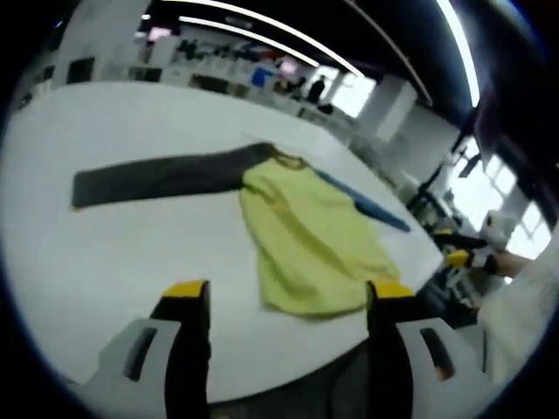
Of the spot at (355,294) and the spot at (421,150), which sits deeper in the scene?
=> The spot at (421,150)
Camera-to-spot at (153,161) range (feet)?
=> 0.9 feet
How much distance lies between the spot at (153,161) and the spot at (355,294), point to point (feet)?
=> 1.4 feet
